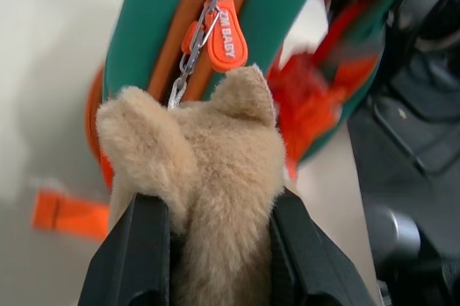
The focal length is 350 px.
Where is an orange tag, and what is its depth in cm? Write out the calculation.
Position in the image: (226, 45)
Edge pixels: (208, 39), (241, 29)
Size in pixels = √((241 − 208)² + (39 − 29)²) = 34 px
Actual size ≈ 1.3 cm
Depth = focal length × actual size / size in pixels = 350 × 1.3 / 34 = 13.4 cm
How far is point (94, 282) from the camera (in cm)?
6.1
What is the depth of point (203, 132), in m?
0.08
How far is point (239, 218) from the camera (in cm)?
6.8
